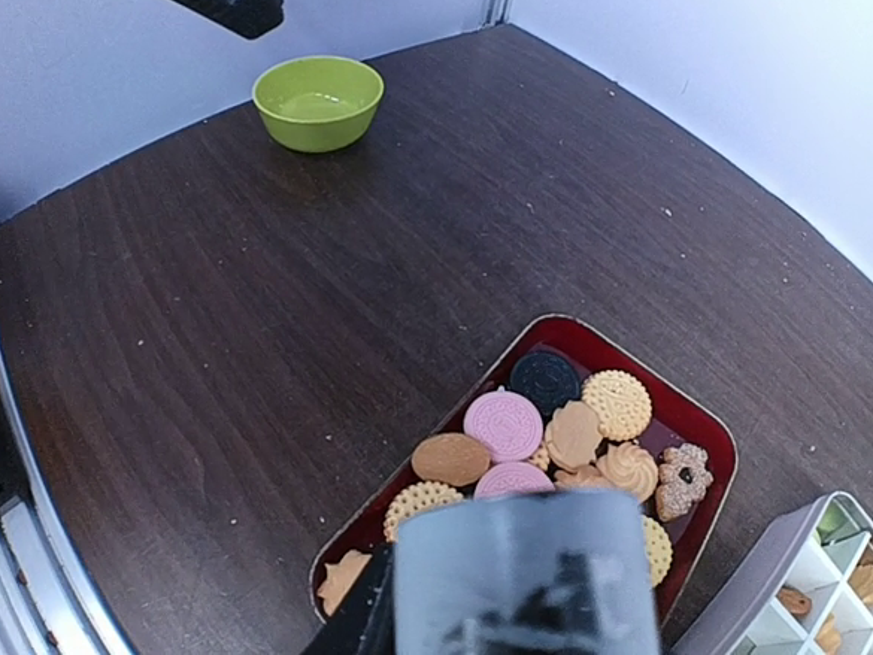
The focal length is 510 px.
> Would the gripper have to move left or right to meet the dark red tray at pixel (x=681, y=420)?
Right.
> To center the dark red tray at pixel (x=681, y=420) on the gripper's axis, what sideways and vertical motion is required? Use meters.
Move 0.133 m right and 0.115 m down.
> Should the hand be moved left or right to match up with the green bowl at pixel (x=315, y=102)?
Left.
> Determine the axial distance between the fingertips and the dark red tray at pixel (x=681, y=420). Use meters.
0.189 m in the pointing direction.
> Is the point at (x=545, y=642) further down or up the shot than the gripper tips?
The point at (x=545, y=642) is further down in the shot.
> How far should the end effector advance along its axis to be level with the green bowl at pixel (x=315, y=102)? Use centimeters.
Around 40.6 cm to go.
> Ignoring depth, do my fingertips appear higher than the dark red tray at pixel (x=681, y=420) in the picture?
No.
